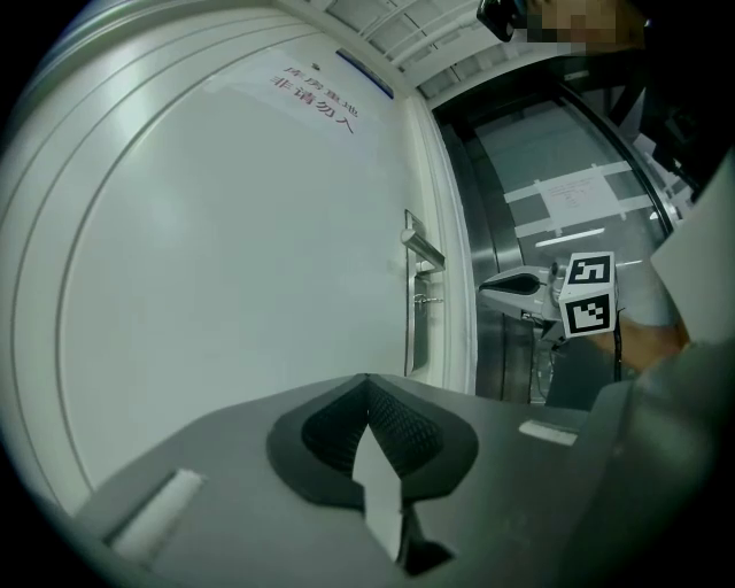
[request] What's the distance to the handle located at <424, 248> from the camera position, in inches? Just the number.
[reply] 10.0
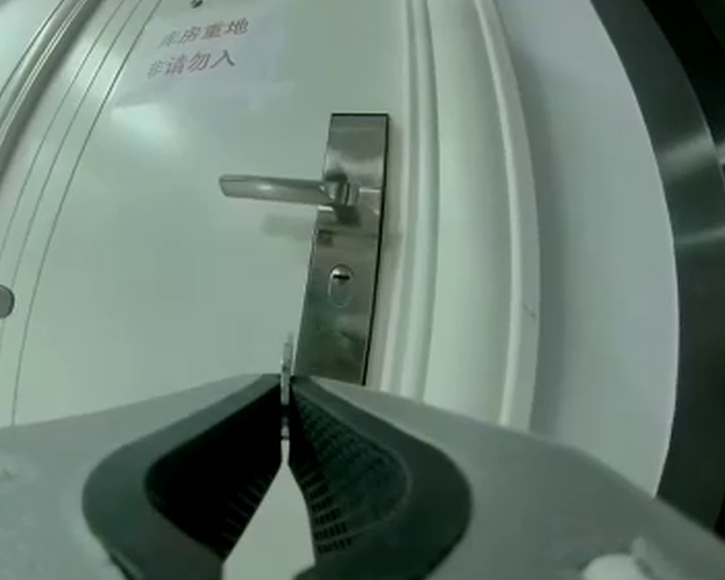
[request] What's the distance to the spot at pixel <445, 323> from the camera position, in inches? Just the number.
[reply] 10.8
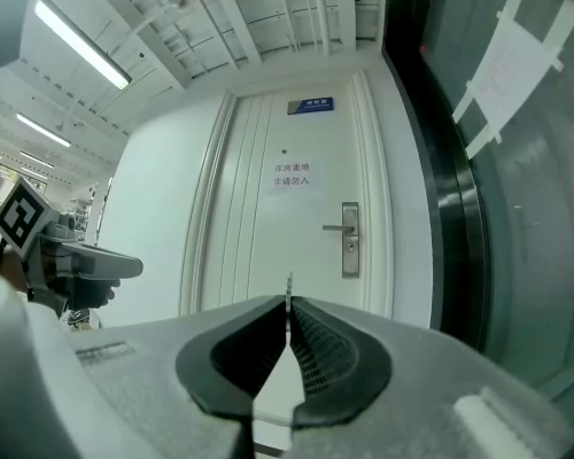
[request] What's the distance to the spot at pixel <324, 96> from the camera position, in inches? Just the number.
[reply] 35.9
